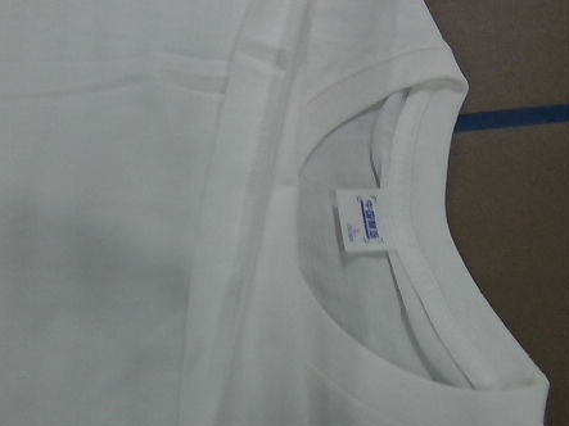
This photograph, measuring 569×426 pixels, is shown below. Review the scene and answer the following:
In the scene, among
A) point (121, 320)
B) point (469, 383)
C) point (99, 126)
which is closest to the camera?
point (469, 383)

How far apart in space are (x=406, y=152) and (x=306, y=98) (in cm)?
6.0

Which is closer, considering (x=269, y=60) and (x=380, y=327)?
(x=380, y=327)

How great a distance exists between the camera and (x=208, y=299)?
0.880ft

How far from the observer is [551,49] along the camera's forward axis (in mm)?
307

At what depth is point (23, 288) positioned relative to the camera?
277 millimetres

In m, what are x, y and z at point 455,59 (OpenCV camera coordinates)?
(0.090, -0.081, 0.311)

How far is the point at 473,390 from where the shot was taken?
0.796 ft

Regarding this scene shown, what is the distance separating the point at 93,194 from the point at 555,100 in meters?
0.234

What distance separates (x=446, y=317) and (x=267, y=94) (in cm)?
14.3

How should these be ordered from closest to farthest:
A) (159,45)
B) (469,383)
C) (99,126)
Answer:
(469,383), (99,126), (159,45)

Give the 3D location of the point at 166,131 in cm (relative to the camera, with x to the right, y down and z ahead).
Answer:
(-6.0, -4.1, 30.3)

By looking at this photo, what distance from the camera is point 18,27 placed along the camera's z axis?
0.343 m

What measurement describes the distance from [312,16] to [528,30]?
117 mm

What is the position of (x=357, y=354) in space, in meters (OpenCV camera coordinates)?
(0.031, 0.061, 0.253)

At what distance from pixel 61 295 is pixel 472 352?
18.4 centimetres

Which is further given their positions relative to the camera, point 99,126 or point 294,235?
point 99,126

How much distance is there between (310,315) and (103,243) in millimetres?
103

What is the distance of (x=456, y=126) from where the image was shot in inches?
11.62

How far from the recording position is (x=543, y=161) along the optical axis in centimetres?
28.2

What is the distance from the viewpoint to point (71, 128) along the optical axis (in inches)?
12.17

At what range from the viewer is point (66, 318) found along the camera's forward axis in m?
0.270
